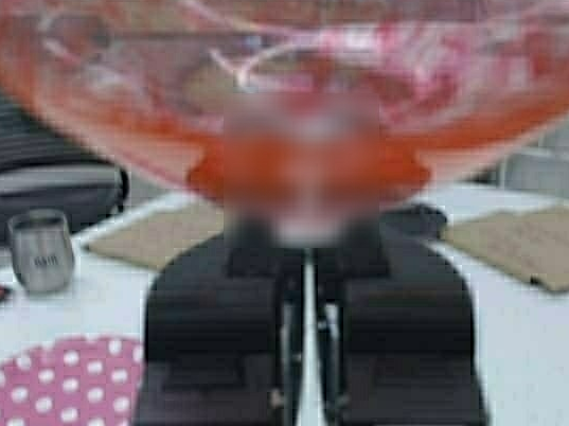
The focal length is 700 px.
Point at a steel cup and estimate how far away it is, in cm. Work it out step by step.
Location: (39, 250)
Edge pixels: (11, 257), (71, 246)
Apparent size = sqrt((71 - 11)^2 + (257 - 246)^2) = 61 px
Real size ≈ 8.1 cm
Depth = focal length * real size / apparent size = 700 * 8.1 / 61 = 93.0 cm
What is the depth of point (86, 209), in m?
2.041
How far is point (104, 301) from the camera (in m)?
0.973
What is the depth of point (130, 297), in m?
0.981
